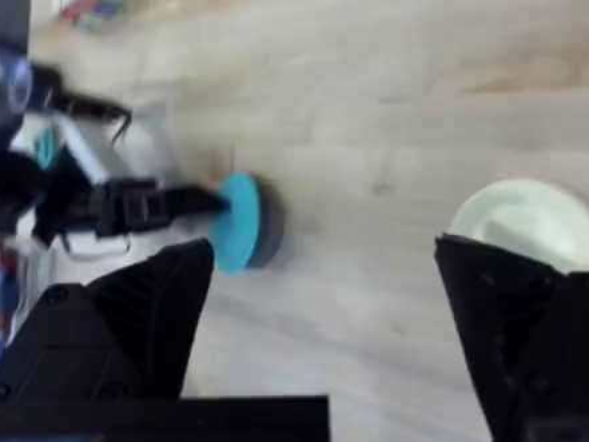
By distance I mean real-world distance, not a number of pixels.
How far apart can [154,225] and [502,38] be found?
0.382 metres

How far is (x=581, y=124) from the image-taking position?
13.37 inches

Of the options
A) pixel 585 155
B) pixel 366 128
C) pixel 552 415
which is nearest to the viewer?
pixel 552 415

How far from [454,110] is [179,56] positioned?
0.393m

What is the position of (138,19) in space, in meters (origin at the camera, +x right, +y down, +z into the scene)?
(-0.223, -0.290, 0.709)

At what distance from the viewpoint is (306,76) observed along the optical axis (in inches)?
19.92

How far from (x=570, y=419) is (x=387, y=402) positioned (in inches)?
13.11

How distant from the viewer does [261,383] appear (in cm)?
54.2

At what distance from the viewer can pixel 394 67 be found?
0.439 m

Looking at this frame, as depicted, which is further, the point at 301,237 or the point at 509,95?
the point at 301,237

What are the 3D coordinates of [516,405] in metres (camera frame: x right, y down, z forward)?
(0.062, 0.052, 0.135)

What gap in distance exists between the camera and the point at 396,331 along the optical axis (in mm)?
434

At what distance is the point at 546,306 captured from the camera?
0.156m

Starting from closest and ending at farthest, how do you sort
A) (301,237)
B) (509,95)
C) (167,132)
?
(509,95)
(301,237)
(167,132)

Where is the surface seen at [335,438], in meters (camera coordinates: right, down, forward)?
(0.040, 0.211, 0.475)

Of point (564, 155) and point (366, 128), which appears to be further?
point (366, 128)

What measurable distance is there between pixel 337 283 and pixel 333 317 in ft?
0.110

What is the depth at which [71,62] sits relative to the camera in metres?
0.831

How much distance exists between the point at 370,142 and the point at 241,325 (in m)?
0.257

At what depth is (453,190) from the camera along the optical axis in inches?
15.78

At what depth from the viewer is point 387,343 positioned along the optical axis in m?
0.440

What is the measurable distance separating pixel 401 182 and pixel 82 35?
2.098ft
